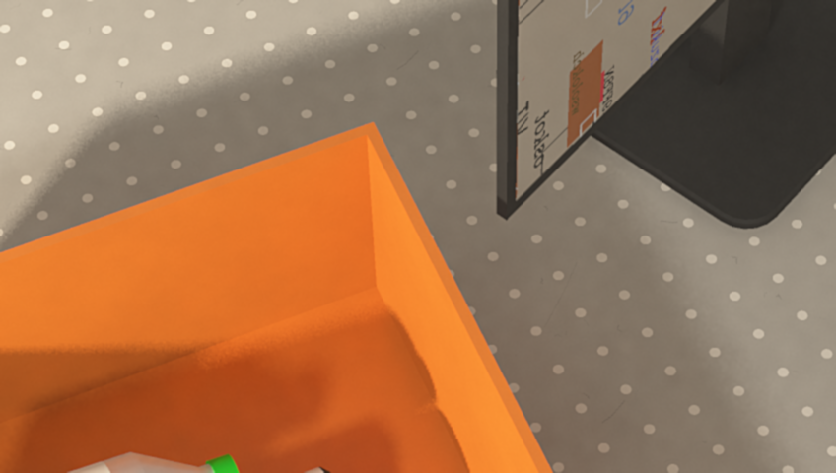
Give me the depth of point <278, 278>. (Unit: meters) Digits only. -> 1.74
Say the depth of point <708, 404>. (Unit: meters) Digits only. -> 1.74
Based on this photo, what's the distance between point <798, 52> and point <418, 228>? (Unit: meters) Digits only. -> 0.39
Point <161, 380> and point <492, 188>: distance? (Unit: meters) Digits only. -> 0.26
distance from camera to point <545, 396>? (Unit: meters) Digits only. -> 1.75
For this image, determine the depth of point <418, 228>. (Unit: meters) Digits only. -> 1.62
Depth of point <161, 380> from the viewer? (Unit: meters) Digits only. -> 1.76
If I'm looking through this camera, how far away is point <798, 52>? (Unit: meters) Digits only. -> 1.88
